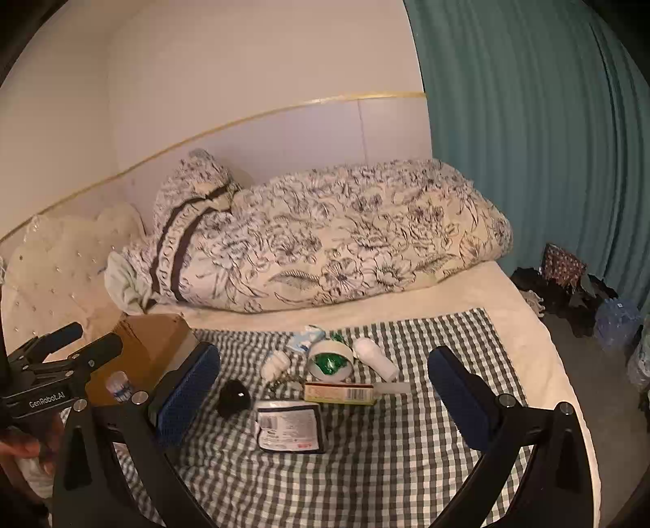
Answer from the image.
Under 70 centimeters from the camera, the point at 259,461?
yes
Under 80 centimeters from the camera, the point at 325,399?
yes
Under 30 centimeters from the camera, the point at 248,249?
no
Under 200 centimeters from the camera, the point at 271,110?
yes
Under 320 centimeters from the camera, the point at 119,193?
yes
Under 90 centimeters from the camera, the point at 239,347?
yes
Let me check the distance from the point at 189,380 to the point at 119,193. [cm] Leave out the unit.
203.5
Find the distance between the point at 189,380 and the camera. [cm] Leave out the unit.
7.8
